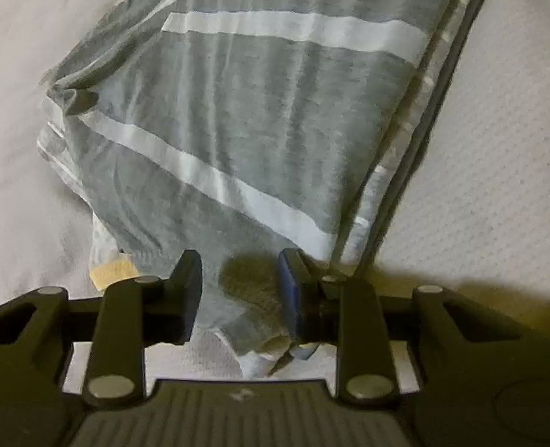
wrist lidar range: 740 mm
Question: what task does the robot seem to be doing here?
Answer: It looks like it's handling or folding a piece of cloth.

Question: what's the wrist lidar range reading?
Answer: The wrist lidar reads 740 mm.

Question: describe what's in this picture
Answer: A black two-fingered gripper is over a folded grey fabric item with white stripes, lying on a pale textured surface.

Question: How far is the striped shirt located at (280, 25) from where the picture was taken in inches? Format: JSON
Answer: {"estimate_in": 6.1}

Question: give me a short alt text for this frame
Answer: Gripper over folded striped fabric

